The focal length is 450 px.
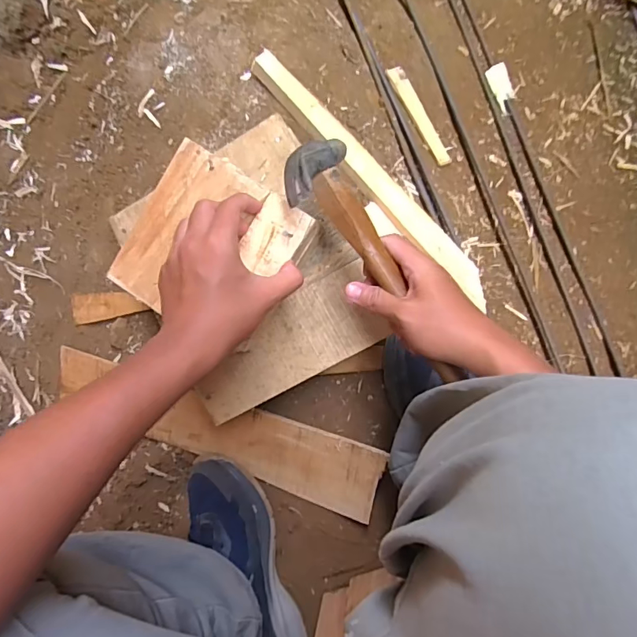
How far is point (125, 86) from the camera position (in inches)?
24.62

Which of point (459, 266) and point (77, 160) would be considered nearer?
point (459, 266)

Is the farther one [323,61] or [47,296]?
[47,296]

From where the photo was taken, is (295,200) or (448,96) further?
(448,96)

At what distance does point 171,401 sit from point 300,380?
0.20m

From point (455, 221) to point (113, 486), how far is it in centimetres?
61.1

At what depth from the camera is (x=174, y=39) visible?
2.000ft

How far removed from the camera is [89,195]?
66.5 cm

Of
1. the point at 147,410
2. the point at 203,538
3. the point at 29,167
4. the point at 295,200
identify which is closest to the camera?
the point at 147,410

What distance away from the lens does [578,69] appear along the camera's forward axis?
2.129 feet

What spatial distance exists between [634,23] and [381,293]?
2.012 feet

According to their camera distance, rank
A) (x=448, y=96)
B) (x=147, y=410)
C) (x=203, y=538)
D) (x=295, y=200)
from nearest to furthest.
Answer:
(x=147, y=410)
(x=295, y=200)
(x=203, y=538)
(x=448, y=96)

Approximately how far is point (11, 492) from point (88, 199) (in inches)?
21.34

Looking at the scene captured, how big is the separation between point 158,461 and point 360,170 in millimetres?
485

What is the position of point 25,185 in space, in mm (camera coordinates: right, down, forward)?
(-455, -206, 706)

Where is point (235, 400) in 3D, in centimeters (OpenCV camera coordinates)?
(-9.2, 9.1, 50.4)

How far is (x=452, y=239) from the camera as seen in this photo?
59.1cm

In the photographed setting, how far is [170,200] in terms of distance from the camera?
430mm

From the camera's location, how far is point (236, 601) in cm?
49.2

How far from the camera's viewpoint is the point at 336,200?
38.5 centimetres

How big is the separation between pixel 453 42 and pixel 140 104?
44.4cm

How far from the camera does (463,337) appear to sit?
1.178 ft

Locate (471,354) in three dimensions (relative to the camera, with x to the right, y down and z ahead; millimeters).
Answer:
(120, 28, 355)
